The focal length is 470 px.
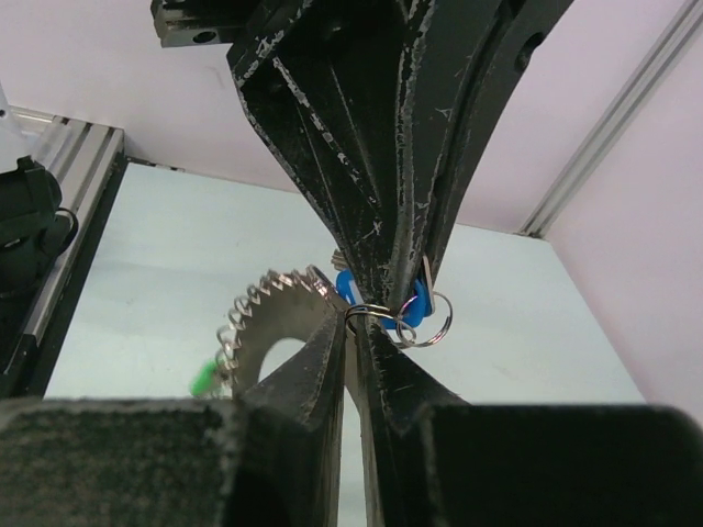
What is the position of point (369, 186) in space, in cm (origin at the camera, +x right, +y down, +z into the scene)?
(0.5, -2.0, 12.3)

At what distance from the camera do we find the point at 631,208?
2.333 feet

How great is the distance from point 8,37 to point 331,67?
67.4 cm

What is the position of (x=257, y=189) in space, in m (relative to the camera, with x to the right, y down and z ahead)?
(-0.138, -0.108, 0.694)

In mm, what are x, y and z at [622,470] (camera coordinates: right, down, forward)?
(18, 14, 31)

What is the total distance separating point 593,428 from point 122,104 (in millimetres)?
751

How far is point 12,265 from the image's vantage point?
40.7 centimetres

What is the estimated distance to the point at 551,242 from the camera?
2.831 feet

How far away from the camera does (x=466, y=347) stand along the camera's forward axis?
0.595 m

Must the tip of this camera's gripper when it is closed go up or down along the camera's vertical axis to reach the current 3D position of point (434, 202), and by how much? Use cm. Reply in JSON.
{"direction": "up", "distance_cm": 3.3}

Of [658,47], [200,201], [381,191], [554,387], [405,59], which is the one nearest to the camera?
[405,59]

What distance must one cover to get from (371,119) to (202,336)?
1.371 feet

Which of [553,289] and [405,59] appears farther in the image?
[553,289]

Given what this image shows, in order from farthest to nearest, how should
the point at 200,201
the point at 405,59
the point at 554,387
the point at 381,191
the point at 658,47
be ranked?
the point at 658,47, the point at 200,201, the point at 554,387, the point at 381,191, the point at 405,59

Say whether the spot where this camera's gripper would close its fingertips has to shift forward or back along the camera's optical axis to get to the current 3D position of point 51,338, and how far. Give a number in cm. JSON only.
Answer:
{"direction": "forward", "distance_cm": 28.5}

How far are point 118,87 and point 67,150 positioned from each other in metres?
0.111

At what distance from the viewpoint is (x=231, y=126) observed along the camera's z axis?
2.302 feet

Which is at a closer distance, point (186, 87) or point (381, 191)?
point (381, 191)

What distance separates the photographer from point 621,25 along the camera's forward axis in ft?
2.158

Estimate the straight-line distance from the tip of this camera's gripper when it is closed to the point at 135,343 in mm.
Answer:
375

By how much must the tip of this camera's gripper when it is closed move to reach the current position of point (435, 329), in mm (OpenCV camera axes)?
(107, 67, 451)

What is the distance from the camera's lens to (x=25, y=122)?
2.065ft

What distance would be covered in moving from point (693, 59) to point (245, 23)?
76.3 centimetres

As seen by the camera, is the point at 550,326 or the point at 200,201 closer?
the point at 200,201

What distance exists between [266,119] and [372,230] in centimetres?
4.4

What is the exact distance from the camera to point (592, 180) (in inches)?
31.11

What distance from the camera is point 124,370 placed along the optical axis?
17.05 inches
